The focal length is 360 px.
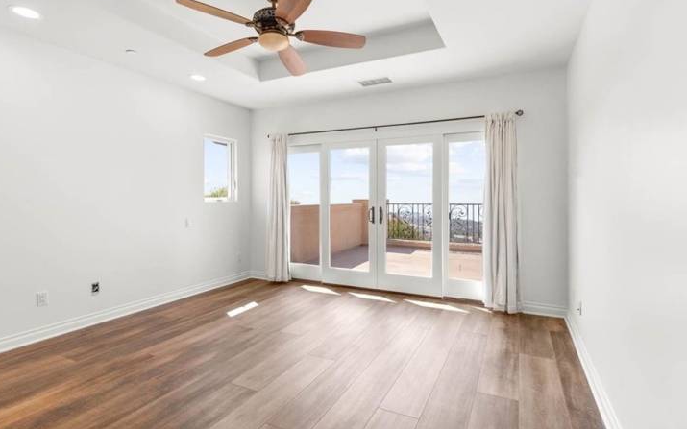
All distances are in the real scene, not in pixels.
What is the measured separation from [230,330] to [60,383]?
51.8 inches

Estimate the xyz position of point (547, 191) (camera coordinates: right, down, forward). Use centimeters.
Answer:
(221, -25, 396)

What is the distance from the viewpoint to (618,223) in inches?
73.9

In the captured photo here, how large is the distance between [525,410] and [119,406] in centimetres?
242

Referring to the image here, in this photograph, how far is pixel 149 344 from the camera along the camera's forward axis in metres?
3.12

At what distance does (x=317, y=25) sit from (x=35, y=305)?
3627mm

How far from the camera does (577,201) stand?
313 cm

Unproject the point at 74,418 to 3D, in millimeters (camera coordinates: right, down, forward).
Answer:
(-1531, 1166, 2020)

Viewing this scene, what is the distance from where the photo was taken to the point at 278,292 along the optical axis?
4.89 m

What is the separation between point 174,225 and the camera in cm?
454

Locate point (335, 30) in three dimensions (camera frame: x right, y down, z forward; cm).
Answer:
(-8, -181, 362)

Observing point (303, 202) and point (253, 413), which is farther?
point (303, 202)

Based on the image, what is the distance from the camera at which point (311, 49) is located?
4.07 metres

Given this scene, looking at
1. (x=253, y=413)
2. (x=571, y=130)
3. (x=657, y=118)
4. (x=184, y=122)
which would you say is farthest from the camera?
(x=184, y=122)

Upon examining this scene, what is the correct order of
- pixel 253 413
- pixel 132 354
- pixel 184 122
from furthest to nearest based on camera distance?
pixel 184 122
pixel 132 354
pixel 253 413

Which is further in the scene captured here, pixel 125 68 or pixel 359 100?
pixel 359 100

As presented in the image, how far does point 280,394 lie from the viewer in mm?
2278

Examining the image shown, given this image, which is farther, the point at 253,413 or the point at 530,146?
the point at 530,146

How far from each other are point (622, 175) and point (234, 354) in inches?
112

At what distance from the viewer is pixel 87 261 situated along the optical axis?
361 cm

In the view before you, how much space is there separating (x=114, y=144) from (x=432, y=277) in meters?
3.95

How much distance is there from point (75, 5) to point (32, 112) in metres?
1.12

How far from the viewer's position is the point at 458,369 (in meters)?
2.63
